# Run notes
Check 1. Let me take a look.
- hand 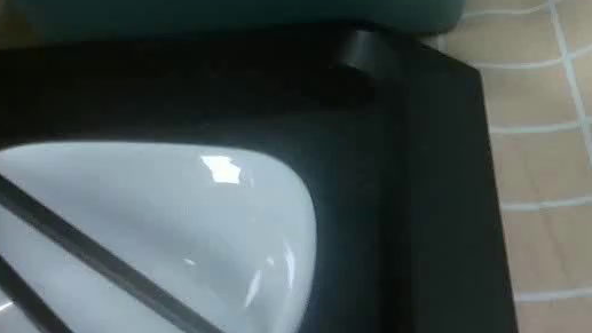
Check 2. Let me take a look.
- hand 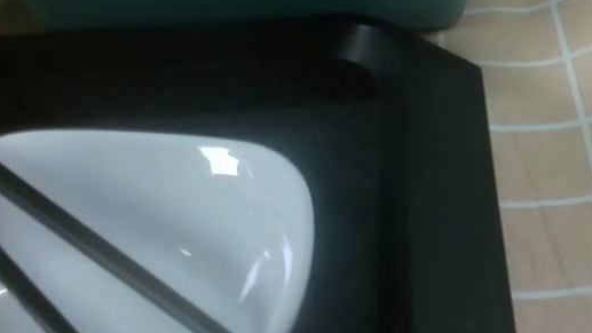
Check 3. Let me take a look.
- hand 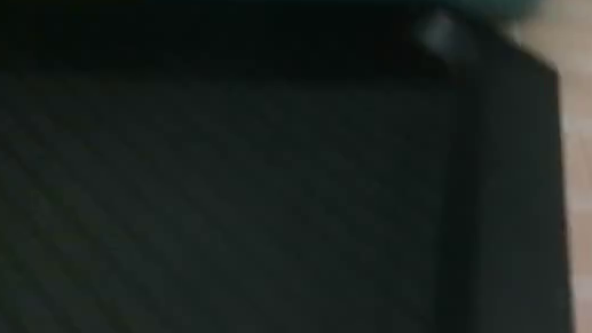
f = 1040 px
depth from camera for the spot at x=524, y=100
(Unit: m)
0.33 m
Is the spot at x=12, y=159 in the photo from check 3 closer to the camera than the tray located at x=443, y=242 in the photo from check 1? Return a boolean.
false
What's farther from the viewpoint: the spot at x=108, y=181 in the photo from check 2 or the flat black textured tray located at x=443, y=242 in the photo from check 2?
the spot at x=108, y=181 in the photo from check 2
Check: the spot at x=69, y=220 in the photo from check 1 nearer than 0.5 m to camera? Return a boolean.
true
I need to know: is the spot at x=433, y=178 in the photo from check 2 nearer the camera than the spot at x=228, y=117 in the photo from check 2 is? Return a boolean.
true
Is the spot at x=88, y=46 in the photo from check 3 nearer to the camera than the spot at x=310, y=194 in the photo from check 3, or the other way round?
the spot at x=310, y=194 in the photo from check 3
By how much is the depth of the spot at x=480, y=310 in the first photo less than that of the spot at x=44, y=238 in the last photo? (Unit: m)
0.08 m
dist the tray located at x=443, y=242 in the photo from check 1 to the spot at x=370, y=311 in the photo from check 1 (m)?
0.04 m
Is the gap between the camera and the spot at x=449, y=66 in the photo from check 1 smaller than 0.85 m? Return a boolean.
true
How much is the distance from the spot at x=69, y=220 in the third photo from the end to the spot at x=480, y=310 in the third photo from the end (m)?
0.13 m
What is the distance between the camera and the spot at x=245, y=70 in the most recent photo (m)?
0.40 m
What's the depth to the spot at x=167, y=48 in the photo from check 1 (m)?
0.41 m
